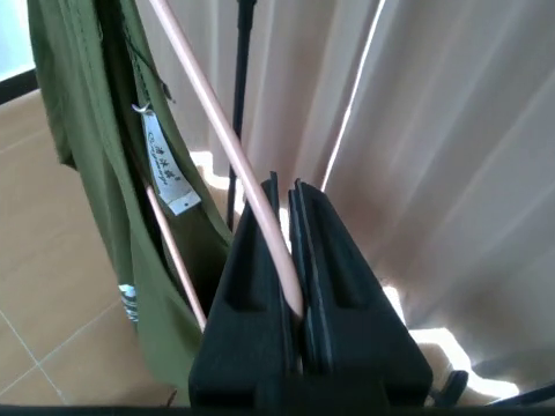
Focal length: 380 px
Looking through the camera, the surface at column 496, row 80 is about 57.2 cm away.
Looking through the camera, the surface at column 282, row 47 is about 74.7 cm away.
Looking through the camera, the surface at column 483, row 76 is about 57.9 cm away.
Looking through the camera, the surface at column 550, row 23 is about 49.5 cm away.
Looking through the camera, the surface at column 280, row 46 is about 74.7 cm away.
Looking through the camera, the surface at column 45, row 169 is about 130.0 cm away.
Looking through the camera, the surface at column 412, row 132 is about 70.9 cm away.
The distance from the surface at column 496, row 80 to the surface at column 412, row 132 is 16.4 cm.
